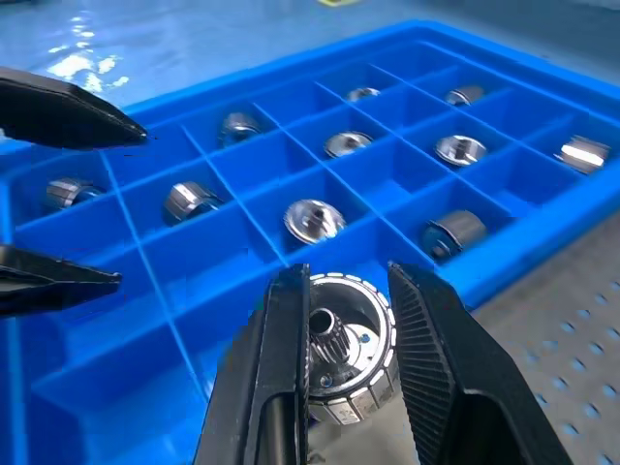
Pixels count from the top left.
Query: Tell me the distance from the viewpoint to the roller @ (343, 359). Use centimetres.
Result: 10.1
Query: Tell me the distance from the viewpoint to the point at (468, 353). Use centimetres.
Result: 6.4
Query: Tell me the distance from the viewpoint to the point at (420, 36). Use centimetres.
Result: 31.5
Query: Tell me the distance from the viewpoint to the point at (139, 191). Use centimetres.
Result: 22.6
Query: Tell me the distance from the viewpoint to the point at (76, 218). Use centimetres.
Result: 21.3
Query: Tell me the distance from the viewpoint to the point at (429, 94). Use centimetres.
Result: 26.8
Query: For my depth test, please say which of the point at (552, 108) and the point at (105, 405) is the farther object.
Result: point at (552, 108)
